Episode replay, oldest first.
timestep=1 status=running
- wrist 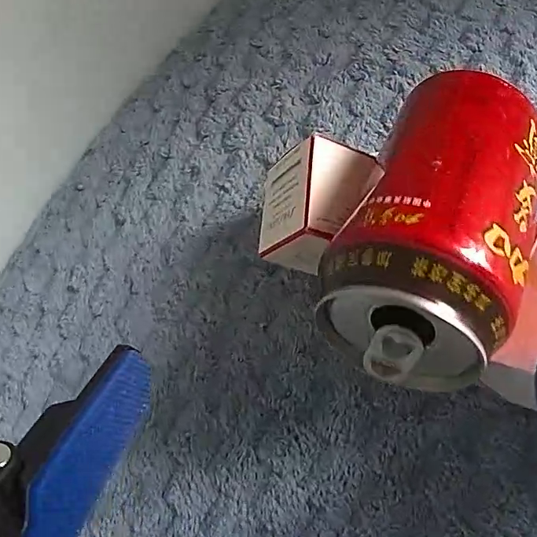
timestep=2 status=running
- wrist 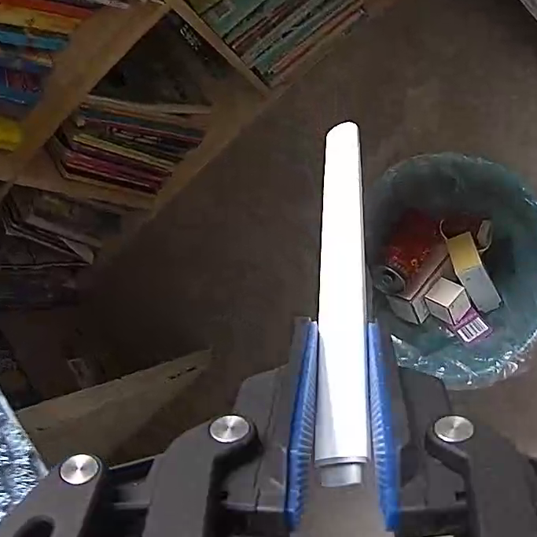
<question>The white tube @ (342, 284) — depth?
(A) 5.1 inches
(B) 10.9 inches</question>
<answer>A</answer>
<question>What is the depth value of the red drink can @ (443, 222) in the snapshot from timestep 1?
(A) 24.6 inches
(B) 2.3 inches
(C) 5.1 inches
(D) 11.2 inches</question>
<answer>C</answer>
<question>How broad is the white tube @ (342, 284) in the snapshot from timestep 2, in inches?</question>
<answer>0.5 inches.</answer>
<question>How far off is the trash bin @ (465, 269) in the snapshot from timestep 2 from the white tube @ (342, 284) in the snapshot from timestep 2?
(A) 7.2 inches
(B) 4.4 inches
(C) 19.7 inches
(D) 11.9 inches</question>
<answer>C</answer>
